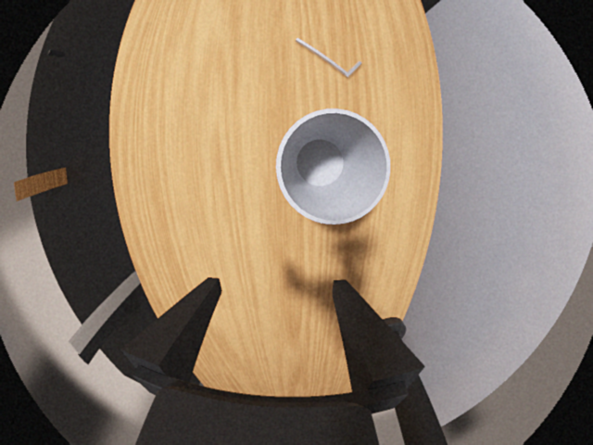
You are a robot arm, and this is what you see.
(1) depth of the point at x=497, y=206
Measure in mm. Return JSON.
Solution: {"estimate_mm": 330}
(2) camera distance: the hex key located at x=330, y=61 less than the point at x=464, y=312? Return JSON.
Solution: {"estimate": true}
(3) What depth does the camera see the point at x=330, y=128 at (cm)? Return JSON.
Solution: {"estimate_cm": 16.3}
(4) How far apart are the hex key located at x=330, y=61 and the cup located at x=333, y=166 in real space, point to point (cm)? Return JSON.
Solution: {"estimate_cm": 13.2}
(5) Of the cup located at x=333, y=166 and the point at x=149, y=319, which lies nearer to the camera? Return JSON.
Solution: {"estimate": "cup located at x=333, y=166"}
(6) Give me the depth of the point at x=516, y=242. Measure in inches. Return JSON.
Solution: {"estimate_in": 10.3}
